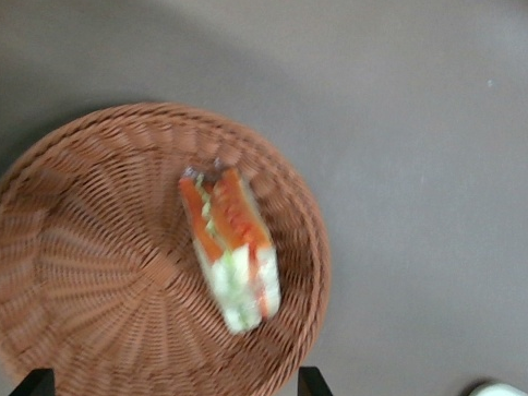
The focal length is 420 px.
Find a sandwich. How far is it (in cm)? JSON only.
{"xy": [229, 249], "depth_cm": 27.1}
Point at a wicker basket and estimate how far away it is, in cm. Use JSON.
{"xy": [79, 297], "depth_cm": 37.6}
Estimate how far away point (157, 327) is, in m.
0.391
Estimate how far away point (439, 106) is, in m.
0.408
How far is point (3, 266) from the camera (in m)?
0.344
